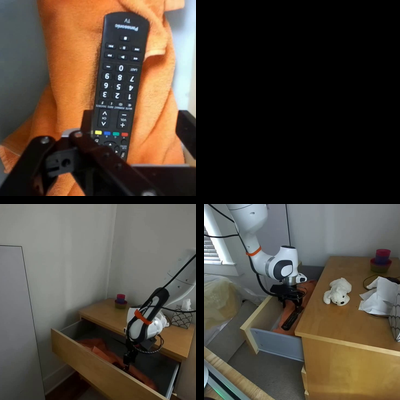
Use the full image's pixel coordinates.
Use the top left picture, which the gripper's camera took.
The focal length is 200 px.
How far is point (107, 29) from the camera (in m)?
0.21
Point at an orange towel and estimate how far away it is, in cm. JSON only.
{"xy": [68, 68], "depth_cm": 20.3}
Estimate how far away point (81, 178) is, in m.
0.11
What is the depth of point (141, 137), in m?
0.25
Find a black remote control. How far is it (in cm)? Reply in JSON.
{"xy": [121, 82], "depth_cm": 22.4}
